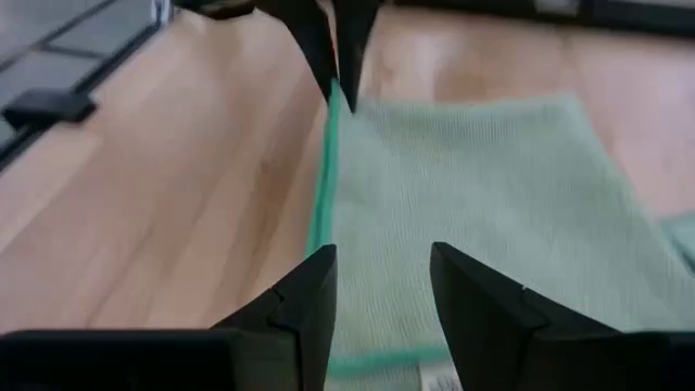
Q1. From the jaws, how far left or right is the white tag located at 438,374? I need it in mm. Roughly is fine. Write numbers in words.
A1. Right by thirty millimetres

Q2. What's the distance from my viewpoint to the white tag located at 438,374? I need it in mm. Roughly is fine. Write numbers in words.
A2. One hundred fifty-nine millimetres

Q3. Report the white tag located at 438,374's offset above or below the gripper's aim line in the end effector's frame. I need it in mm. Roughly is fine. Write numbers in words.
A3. Down by seventy-six millimetres

